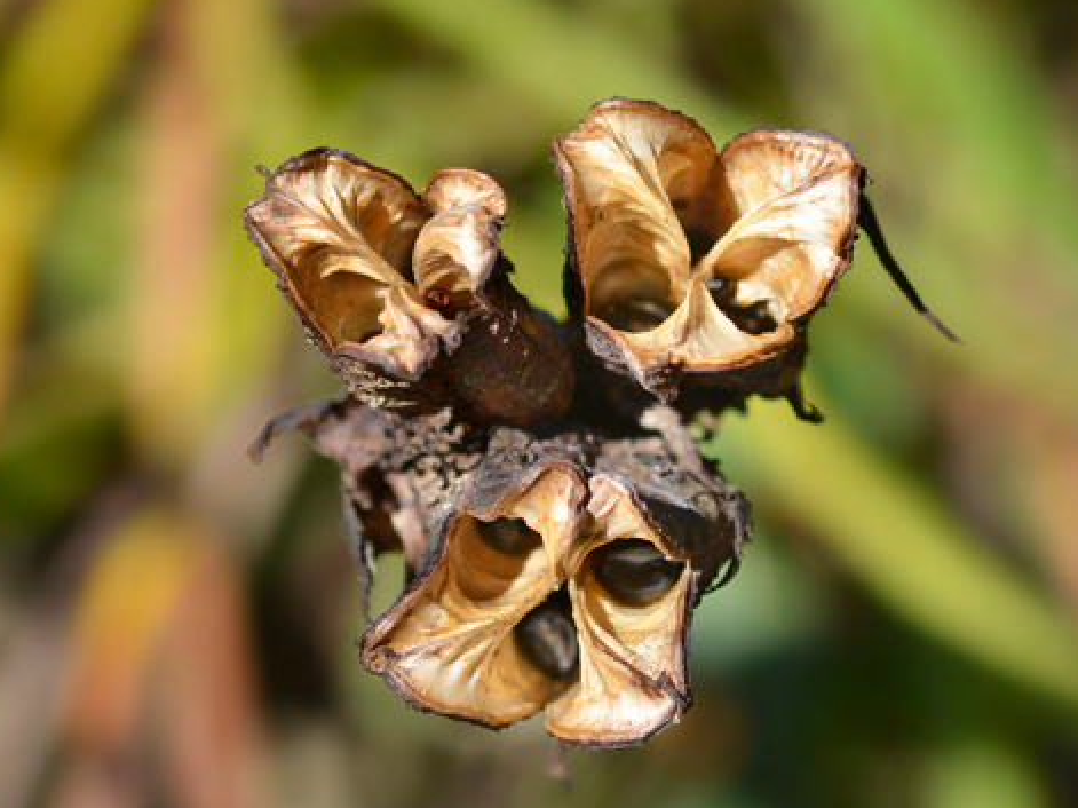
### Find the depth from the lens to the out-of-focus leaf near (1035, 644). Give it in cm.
13.1 centimetres

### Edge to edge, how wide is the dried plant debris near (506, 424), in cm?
2.3 centimetres

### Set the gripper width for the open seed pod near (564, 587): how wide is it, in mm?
12 millimetres

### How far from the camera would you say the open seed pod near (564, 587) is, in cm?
7.2 centimetres

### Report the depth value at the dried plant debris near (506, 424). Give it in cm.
7.1 centimetres

